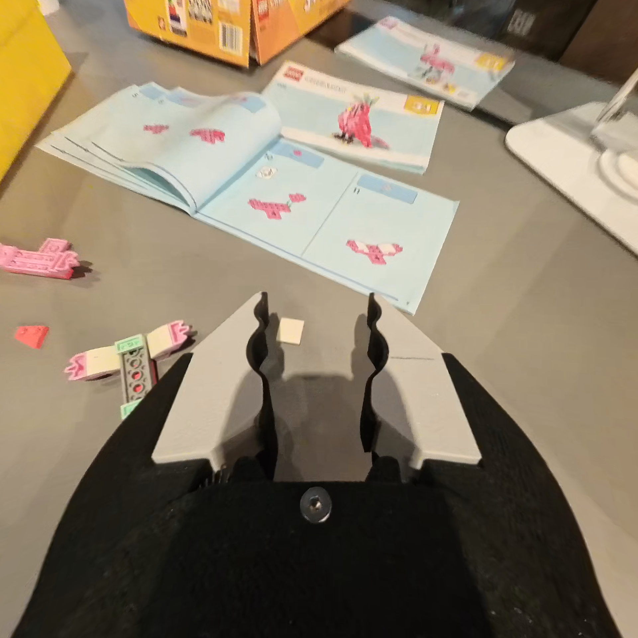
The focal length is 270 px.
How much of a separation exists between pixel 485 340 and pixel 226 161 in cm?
24.6

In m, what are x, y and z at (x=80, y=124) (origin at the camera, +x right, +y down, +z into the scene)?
(-0.248, -0.203, 0.278)

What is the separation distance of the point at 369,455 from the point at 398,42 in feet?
1.657

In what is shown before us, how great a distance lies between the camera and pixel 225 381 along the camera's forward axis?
8.2 cm

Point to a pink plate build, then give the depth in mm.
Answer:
(38, 259), 196 mm

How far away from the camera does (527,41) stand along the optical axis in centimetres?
196.2

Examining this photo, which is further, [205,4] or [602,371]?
[205,4]

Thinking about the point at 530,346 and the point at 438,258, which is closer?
the point at 530,346

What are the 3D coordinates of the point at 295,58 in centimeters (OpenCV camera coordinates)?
(-3.0, -33.6, 34.5)

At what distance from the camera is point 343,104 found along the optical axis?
300 mm

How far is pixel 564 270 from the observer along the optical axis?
0.695 feet

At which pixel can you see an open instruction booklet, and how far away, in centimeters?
[310, 207], 23.4 centimeters

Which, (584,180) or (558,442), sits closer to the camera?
(558,442)

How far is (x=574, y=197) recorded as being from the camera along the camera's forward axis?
241 mm

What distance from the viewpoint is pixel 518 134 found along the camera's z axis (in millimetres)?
280

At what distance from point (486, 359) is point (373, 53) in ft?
1.351

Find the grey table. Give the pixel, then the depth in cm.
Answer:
(517, 345), 18.4 cm

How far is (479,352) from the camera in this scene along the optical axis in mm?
181

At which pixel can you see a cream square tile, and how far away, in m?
(292, 330), 0.184 m

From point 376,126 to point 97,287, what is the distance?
30.1cm

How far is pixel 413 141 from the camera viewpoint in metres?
0.275

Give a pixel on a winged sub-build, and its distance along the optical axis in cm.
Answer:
(131,359), 16.4 cm
